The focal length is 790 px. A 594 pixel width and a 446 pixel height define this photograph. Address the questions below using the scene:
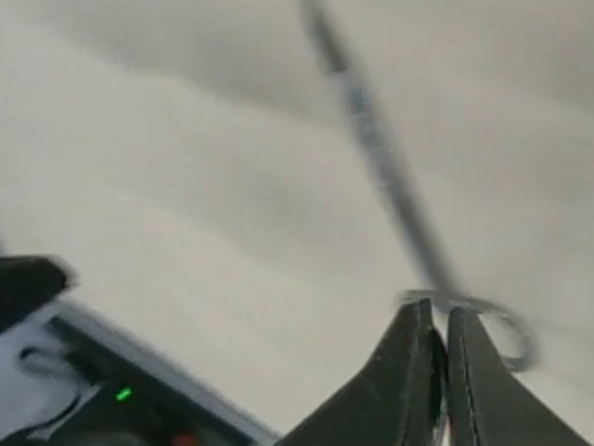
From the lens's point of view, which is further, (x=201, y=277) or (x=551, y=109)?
(x=201, y=277)

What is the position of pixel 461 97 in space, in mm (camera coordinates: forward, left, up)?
(184, -39, 30)

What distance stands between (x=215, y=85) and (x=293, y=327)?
0.405 ft

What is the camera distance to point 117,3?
26.9 centimetres

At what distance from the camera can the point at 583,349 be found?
0.694ft

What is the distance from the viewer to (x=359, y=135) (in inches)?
8.74

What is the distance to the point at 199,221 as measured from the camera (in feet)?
1.102

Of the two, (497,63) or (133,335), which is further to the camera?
(133,335)

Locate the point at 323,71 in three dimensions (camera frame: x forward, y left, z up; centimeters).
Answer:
(21.5, -0.8, 4.1)

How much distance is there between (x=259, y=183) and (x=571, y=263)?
12.2cm

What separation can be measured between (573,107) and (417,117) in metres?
0.048

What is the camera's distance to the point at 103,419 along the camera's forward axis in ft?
1.749

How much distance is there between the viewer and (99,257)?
46.1 cm

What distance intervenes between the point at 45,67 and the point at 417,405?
0.286 meters

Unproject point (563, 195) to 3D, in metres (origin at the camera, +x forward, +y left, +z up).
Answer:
(0.180, -0.063, 0.007)

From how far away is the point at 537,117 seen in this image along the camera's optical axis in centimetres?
17.1

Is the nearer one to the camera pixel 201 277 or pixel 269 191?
pixel 269 191

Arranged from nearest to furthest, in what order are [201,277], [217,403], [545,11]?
1. [545,11]
2. [201,277]
3. [217,403]

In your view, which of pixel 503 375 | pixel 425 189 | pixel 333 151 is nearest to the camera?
pixel 503 375

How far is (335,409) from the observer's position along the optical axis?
9.5cm

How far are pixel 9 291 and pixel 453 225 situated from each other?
12.3 centimetres

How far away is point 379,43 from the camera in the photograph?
0.192 meters

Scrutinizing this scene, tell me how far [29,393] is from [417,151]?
75.4cm
